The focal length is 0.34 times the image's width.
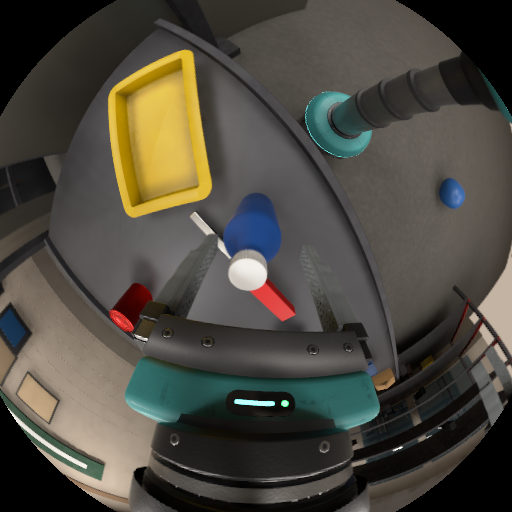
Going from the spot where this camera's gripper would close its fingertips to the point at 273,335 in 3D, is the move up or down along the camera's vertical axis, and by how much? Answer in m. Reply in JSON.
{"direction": "down", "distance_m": 0.038}

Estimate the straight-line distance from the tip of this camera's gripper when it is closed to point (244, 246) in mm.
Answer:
16

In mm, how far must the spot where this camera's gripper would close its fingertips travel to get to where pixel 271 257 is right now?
31

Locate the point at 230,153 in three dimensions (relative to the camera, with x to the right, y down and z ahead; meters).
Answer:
(-0.050, -0.200, 0.300)

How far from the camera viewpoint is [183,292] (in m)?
0.088

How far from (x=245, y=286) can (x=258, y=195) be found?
0.667ft

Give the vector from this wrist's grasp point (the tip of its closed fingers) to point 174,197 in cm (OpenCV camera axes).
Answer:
(-15.8, -10.2, 12.7)

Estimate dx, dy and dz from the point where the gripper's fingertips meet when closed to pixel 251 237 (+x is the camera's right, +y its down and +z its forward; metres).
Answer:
(-0.008, -0.009, 0.000)

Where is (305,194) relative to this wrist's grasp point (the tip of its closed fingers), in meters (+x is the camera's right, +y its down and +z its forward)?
(0.097, -0.117, 0.166)

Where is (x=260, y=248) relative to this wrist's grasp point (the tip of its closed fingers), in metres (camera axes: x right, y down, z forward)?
(0.000, 0.002, -0.003)

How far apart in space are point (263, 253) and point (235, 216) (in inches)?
2.27

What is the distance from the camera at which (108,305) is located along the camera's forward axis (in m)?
0.539

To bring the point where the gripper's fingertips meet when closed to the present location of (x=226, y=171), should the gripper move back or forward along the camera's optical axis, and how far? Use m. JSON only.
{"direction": "forward", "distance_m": 0.149}

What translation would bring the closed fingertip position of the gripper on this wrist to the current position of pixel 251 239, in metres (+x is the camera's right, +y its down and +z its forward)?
(-0.008, -0.007, -0.001)

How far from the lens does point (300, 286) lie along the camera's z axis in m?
0.442

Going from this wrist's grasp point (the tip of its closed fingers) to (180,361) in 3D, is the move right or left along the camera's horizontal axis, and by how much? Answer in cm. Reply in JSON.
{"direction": "left", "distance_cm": 2.8}

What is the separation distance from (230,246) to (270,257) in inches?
1.75

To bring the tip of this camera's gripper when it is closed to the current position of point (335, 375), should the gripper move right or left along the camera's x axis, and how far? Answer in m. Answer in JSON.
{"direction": "right", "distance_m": 0.023}

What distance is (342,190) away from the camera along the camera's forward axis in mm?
296

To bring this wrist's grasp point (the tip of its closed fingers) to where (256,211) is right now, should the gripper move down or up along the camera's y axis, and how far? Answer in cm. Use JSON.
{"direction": "up", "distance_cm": 4.1}
